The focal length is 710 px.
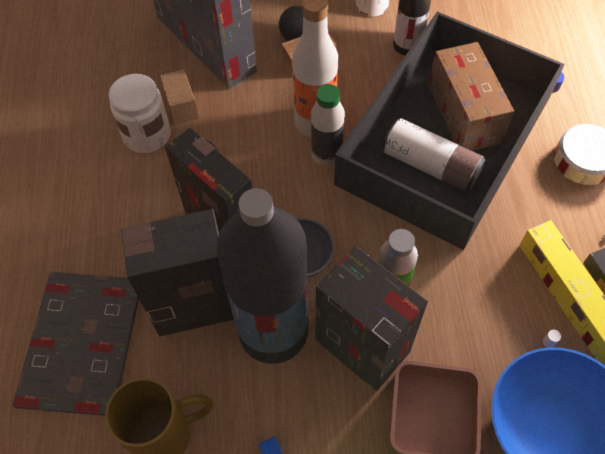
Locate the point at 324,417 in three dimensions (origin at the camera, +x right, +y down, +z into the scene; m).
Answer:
(0.026, 0.225, 0.847)

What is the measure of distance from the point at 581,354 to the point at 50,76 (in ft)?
2.82

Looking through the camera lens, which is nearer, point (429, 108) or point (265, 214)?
point (265, 214)

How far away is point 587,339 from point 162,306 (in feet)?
1.69

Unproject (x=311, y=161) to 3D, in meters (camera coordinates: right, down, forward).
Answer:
(0.014, -0.094, 1.024)

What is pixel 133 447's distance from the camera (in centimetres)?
73.0

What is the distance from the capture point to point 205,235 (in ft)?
2.51

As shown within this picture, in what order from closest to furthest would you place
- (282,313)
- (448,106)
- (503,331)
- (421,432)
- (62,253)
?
(282,313)
(421,432)
(503,331)
(62,253)
(448,106)

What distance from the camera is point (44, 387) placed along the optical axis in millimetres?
860

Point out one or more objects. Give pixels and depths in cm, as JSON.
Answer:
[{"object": "mug", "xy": [150, 415], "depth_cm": 84.6}]

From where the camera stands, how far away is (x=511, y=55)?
1043 millimetres

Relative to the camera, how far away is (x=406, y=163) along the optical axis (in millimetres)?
998

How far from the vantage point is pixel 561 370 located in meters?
0.85

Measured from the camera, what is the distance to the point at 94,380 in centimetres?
86.3

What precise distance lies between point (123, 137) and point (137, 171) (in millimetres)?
51

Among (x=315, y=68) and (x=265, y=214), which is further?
(x=315, y=68)

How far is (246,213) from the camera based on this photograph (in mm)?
624

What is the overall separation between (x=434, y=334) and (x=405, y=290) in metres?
0.17
